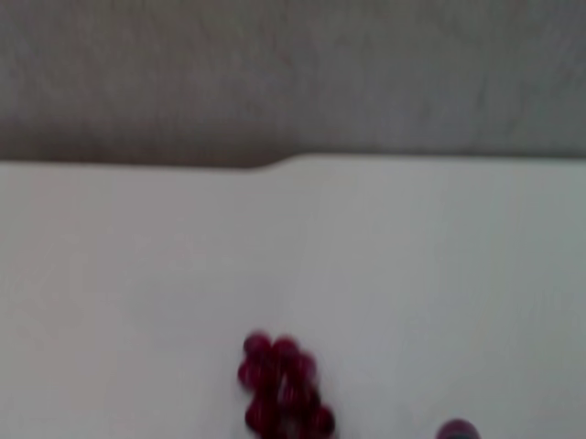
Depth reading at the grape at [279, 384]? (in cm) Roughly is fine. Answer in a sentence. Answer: It's 33 cm away.
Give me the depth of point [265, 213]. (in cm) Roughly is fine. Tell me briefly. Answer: Depth: 45 cm.
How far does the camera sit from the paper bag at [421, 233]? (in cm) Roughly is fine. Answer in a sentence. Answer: I can't tell, because I don't see any paper bag.
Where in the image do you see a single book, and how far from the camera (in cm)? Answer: I don't see any single book in this image.
